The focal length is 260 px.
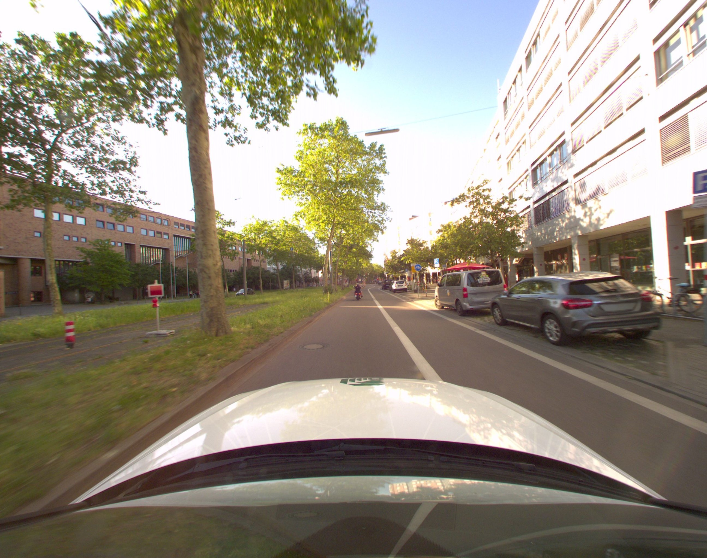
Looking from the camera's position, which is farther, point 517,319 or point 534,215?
point 534,215

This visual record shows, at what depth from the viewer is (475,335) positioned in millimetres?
7272

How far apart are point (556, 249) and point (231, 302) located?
31116 mm

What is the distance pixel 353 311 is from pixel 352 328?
5.37 m

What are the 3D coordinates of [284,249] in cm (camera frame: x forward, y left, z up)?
(5169, 1439, 534)

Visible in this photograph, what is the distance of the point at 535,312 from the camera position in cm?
627

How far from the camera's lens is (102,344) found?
8.44m

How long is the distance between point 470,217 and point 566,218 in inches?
272

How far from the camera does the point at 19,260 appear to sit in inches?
1724

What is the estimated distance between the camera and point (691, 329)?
6.14 metres

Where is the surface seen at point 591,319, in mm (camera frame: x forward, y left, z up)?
(5146, -4536, -802)

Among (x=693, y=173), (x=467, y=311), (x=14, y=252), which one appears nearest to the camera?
(x=693, y=173)

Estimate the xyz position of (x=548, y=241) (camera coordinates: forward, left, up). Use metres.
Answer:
(20.53, -14.78, 2.77)

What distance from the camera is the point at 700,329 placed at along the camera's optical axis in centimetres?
604

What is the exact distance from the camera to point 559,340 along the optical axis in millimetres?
5630

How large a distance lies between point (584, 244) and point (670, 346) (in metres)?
14.7

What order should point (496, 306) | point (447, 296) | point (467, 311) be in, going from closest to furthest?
point (496, 306) → point (467, 311) → point (447, 296)

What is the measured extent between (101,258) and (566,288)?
54.5 metres

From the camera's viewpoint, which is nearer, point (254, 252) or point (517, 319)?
point (517, 319)

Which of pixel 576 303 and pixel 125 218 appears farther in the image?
pixel 125 218

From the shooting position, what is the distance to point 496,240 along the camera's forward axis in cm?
1981

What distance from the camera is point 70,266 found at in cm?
5061

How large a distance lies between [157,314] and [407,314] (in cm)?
1501
